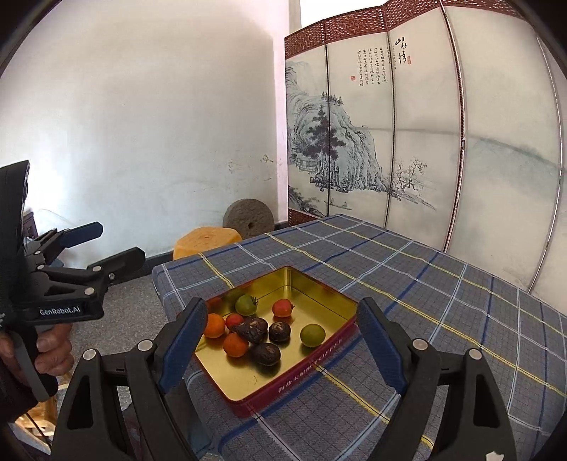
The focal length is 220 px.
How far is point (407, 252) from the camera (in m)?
0.558
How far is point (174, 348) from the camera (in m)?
0.072
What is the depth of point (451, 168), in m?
0.692
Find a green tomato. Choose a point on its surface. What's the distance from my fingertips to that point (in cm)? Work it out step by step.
Where the fingertips would meet: at (283, 301), depth ~ 12.9 cm
Green tomato: at (312, 335), depth ~ 28.4 cm
Ahead = object depth - fingertip depth = 28.4 - 12.9 = 15.5 cm
Right of the fingertips ~ 4.1 cm
Down from the fingertips ~ 9.5 cm
Total distance = sqrt(ahead**2 + right**2 + down**2) = sqrt(15.5**2 + 4.1**2 + 9.5**2) = 18.6 cm
